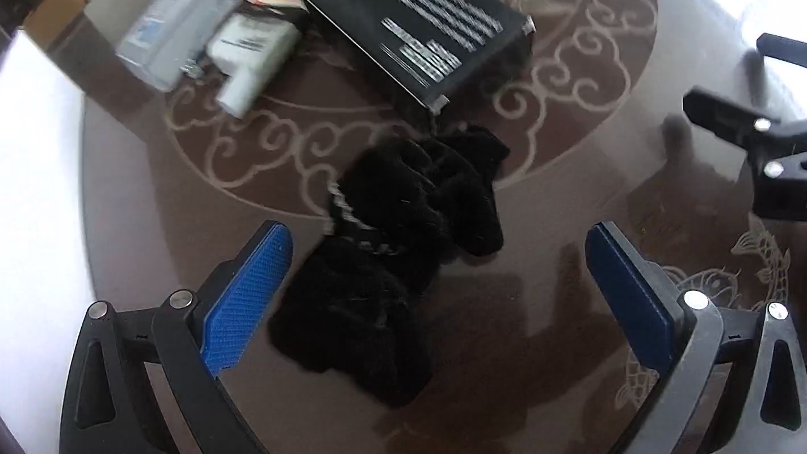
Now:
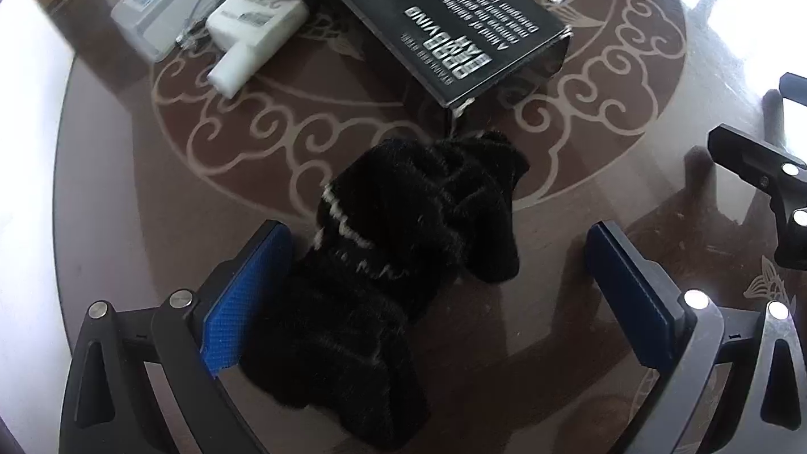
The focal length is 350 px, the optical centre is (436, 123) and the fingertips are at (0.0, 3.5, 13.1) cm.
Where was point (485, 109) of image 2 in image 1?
[466, 102]
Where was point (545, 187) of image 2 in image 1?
[524, 166]
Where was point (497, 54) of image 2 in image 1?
[468, 55]
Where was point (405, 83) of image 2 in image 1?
[391, 88]
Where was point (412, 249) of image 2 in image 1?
[400, 227]
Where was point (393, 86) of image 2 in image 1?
[382, 90]
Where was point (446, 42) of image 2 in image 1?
[421, 48]
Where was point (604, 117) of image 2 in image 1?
[577, 97]
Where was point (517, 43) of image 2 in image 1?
[485, 43]
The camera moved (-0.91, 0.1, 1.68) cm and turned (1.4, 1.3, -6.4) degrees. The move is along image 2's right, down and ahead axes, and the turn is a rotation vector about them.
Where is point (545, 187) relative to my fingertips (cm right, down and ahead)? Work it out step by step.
In image 1: (524, 166)
Lens distortion: small
Corrected for the turn = (524, 166) rotated by (-1.4, -1.3, 6.4) degrees = (510, 184)
Shift in x = 510 - 545 = -35 px
Pixels from centre = 510 - 436 = 74 px
Depth = (focal length · move right - pixels from centre · move ahead) / shift = (350 · (-0.91) - 74 · 1.68) / (-35) = (-318.5 - 124.32) / (-35) = -442.82 / (-35) = 12.7 cm
Right of the camera ≈ 4.1 cm
Down from the camera ≈ 2.4 cm
Offset = (right, down, depth) - fingertips = (4.1, 2.4, 12.7) - (0.0, 3.5, 13.1) = (4.1, -1.1, -0.4) cm
If I closed now, would that point be between the fingertips? maybe
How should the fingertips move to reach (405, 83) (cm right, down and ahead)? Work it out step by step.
In image 1: (391, 88)
Lens distortion: small
Corrected for the turn = (391, 88) rotated by (-1.4, -1.3, 6.4) degrees = (387, 91)
Shift in x = 387 - 405 = -18 px
Pixels from centre = 387 - 436 = -49 px
Depth = (focal length · move right - pixels from centre · move ahead) / shift = (350 · (-0.91) - (-49) · 1.68) / (-18) = (-318.5 - (-82.32)) / (-18) = -236.18 / (-18) = 13.1 cm
Right of the camera = (x - centre x) · depth / focal length = (405 - 436) · 13.1 / 350 = -1.2 cm
Down from the camera = (y - centre y) · depth / focal length = (83 - 123) · 13.1 / 350 = -1.5 cm
Offset = (right, down, depth) - fingertips = (-1.2, -1.5, 13.1) - (0.0, 3.5, 13.1) = (-1.2, -5.0, 0.0) cm
If I closed now, would that point be between the fingertips? no
